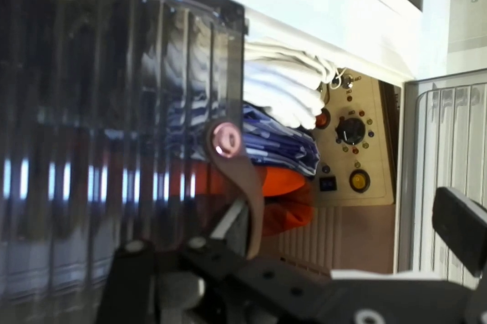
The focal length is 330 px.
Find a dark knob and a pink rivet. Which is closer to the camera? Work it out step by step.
Dark knob: pixel (351, 130), depth ~ 34.1 cm
Pink rivet: pixel (228, 140), depth ~ 16.6 cm
Comparison: 16.6 < 34.1
Closer: pink rivet
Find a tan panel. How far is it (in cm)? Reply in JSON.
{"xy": [372, 187], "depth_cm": 32.8}
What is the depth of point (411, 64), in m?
0.287
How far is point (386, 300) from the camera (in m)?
0.088
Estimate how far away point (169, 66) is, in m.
0.149
